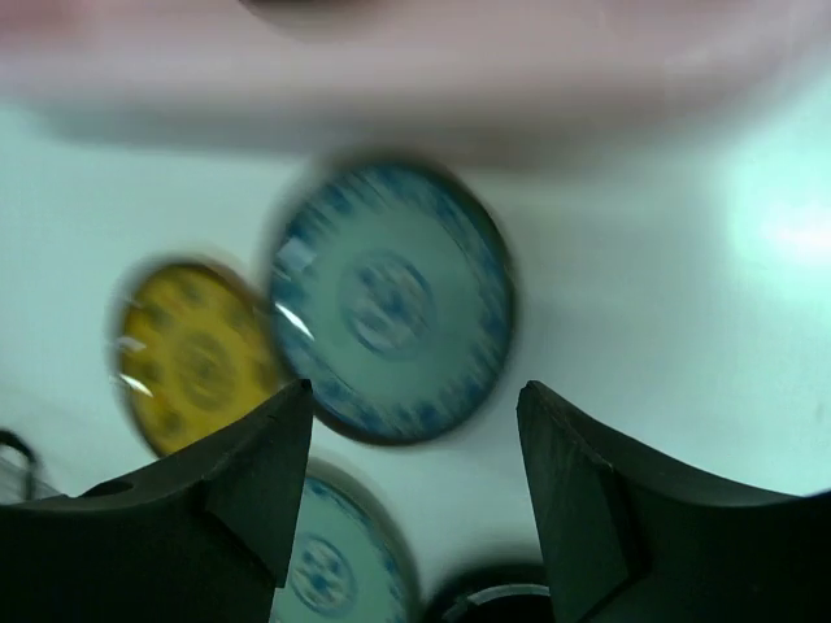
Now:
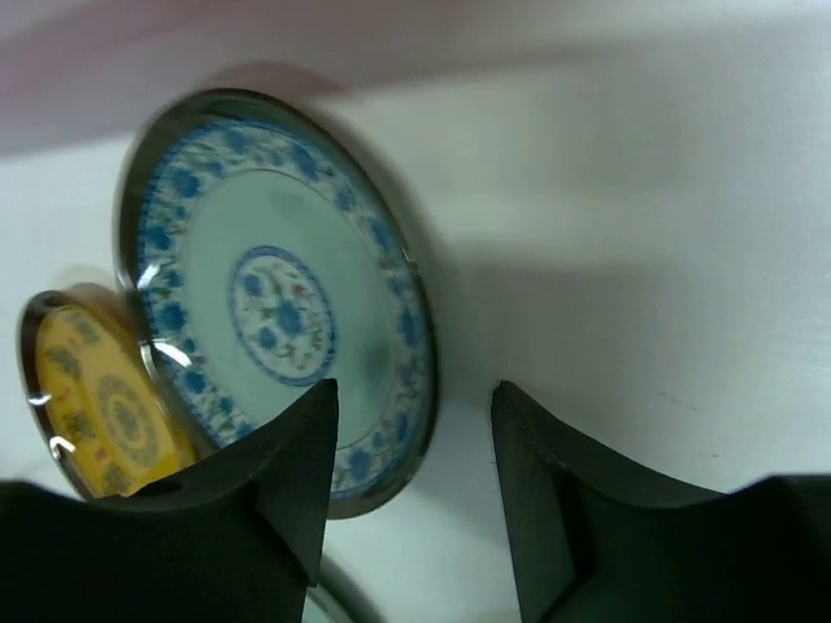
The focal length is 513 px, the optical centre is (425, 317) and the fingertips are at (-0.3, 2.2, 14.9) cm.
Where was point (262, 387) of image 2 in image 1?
[351, 351]
